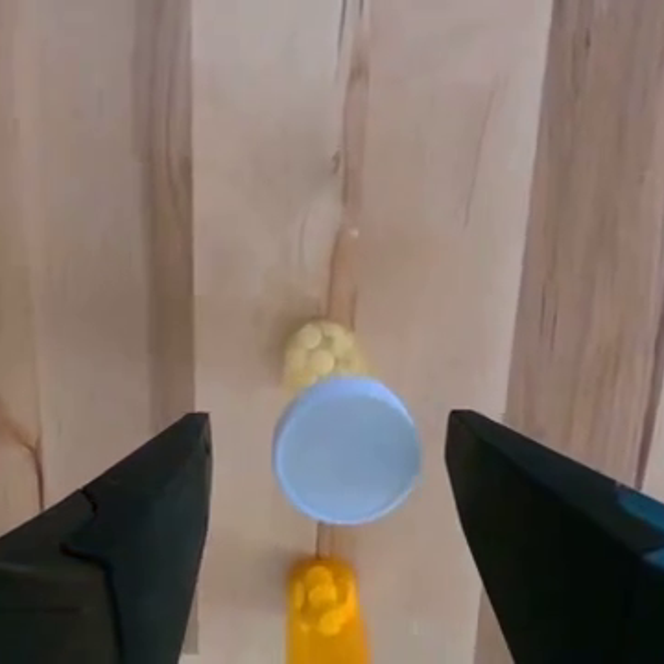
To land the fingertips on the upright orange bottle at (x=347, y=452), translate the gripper 0.1 centimeters right, 0.1 centimeters down and 0.4 centimeters back.
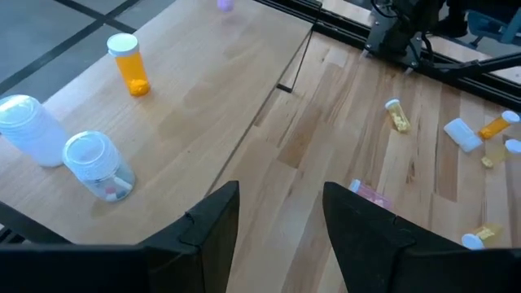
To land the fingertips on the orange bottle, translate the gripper 13.9 centimeters left, 4.5 centimeters up and 16.8 centimeters forward.
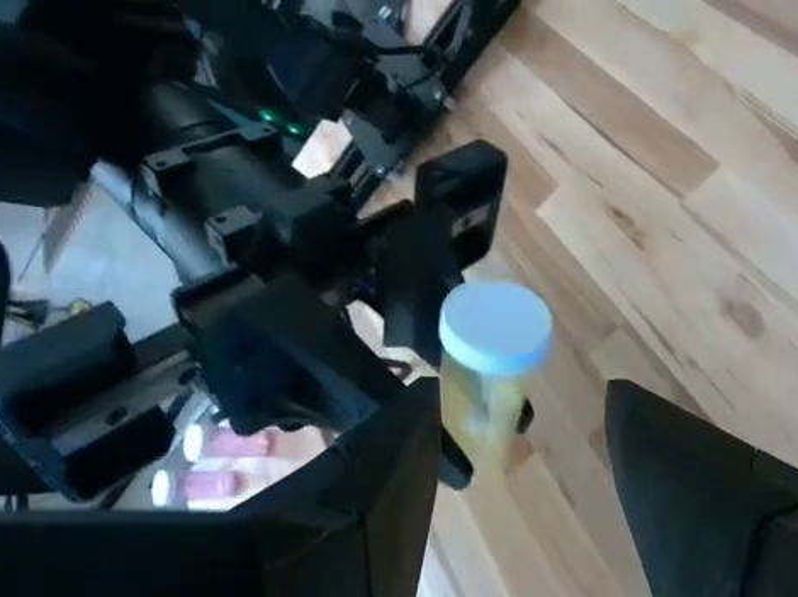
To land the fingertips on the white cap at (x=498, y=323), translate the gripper 0.6 centimeters left, 0.8 centimeters up and 2.5 centimeters forward.
